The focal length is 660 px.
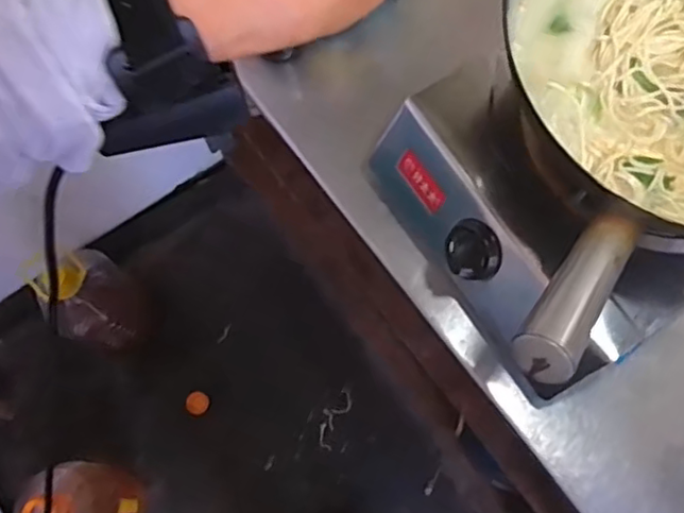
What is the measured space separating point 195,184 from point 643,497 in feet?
3.558

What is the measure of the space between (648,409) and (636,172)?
25.7cm

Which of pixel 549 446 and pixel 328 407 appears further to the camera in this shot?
pixel 328 407

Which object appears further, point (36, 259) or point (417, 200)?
point (36, 259)

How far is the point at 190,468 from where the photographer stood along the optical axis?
1.312 m

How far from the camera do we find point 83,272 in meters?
1.145

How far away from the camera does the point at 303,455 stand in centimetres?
131.4

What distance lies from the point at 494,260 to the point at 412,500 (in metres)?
0.856

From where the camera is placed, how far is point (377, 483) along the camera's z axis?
1292 mm

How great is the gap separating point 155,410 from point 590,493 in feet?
3.158

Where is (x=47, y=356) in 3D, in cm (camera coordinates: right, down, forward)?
(-57.5, 19.6, 129.7)

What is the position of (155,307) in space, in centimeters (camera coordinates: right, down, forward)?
(-38.0, 10.5, 135.5)

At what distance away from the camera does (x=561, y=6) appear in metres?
0.494

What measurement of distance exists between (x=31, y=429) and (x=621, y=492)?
43.58 inches

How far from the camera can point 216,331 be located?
4.495 feet

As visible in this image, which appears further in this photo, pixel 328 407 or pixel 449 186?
pixel 328 407

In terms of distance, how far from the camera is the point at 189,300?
1.368m

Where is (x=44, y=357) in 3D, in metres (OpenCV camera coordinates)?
(-0.583, 0.199, 1.301)

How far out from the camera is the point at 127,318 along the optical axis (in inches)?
52.69

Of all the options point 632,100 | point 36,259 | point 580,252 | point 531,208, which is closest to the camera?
point 580,252

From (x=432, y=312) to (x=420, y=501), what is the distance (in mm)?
759

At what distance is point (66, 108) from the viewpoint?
0.234 metres

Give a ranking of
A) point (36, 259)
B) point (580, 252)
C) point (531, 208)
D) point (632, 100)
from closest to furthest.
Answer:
1. point (580, 252)
2. point (632, 100)
3. point (531, 208)
4. point (36, 259)
